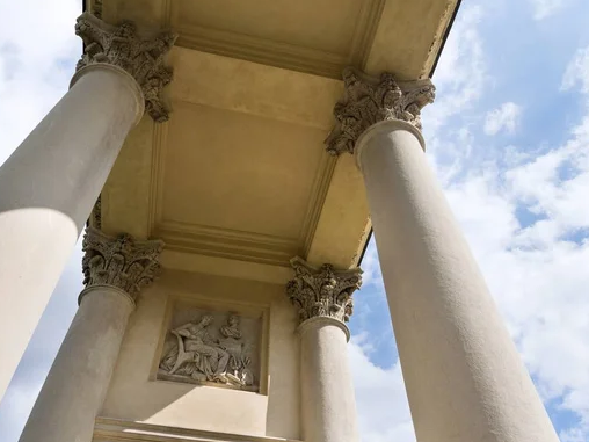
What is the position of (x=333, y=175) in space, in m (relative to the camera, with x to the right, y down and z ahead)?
(1.00, -1.17, 13.48)

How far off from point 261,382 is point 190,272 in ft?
13.2

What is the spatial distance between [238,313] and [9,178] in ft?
31.2

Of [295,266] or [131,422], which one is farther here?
[295,266]

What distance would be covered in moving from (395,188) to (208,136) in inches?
263

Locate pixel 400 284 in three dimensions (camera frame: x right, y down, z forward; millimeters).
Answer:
(1293, 779, 6403)

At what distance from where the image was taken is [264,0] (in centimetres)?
1076

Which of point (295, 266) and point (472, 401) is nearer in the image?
point (472, 401)

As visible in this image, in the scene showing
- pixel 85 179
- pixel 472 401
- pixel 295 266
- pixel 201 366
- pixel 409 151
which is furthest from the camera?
pixel 295 266

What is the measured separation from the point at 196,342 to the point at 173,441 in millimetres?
2737

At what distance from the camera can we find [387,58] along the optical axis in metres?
10.8

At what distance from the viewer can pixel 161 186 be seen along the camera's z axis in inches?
542

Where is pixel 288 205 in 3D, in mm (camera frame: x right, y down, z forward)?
(-183, -423, 14630)

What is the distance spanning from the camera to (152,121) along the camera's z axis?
12.2m

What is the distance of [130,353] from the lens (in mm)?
12456

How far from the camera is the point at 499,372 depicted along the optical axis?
4.83m

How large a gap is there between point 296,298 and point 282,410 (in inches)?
130

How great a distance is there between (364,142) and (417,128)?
3.31 ft

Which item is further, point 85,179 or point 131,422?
point 131,422

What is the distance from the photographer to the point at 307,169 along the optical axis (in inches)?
543

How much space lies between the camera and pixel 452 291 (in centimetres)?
574

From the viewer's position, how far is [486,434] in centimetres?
435

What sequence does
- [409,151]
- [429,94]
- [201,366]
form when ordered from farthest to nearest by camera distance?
1. [201,366]
2. [429,94]
3. [409,151]
